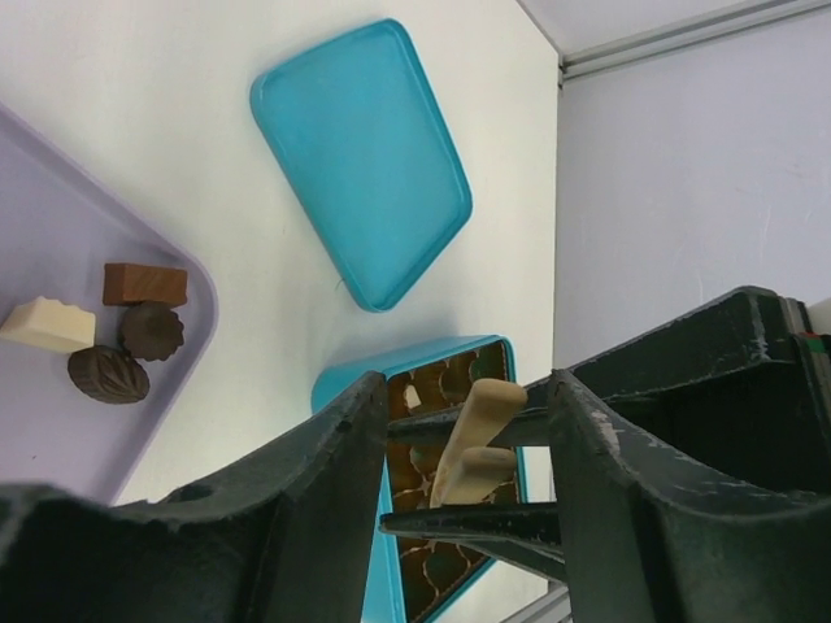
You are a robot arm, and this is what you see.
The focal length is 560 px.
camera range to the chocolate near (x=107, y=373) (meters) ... 0.257
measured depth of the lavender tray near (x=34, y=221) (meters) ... 0.248
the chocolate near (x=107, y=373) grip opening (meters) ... 0.025
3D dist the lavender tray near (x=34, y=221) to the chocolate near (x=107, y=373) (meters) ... 0.075
